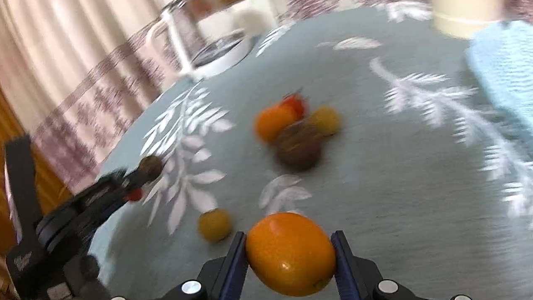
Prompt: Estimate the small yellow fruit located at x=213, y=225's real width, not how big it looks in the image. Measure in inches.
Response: 1.1

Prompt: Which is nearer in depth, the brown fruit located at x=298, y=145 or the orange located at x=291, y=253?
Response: orange

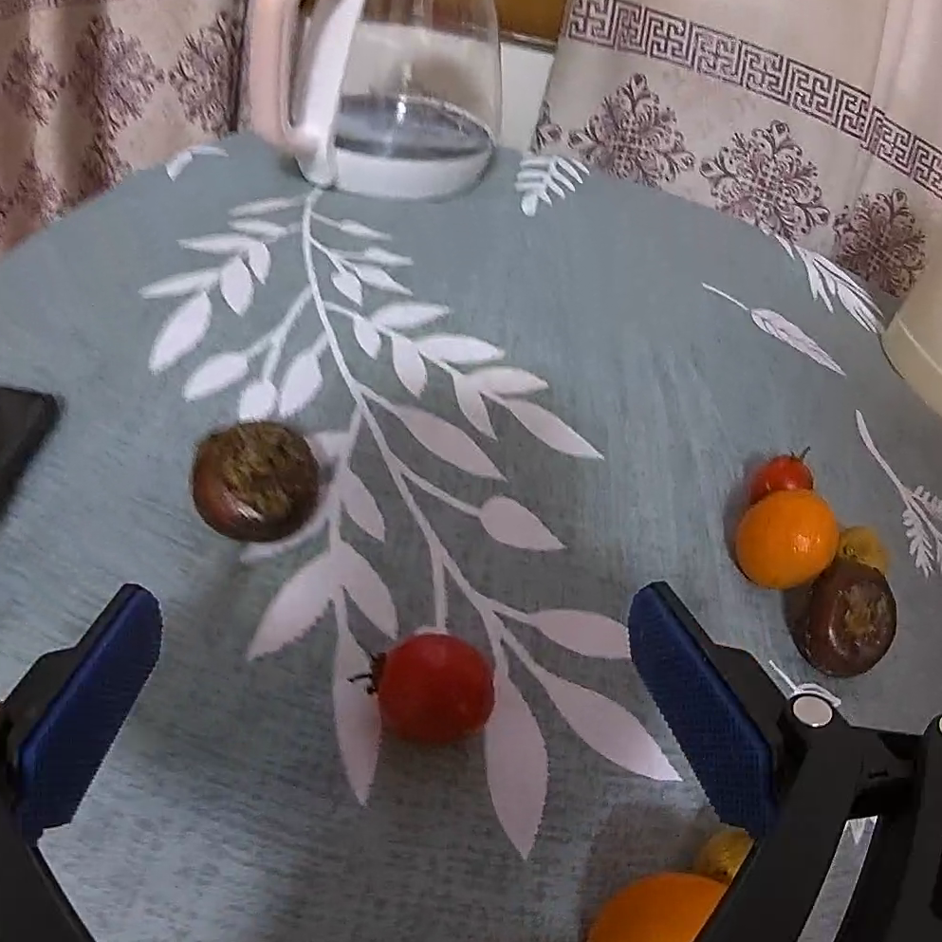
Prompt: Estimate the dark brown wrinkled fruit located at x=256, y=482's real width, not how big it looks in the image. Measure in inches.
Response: 1.6

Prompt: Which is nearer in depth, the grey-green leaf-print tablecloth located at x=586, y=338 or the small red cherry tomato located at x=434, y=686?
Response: small red cherry tomato

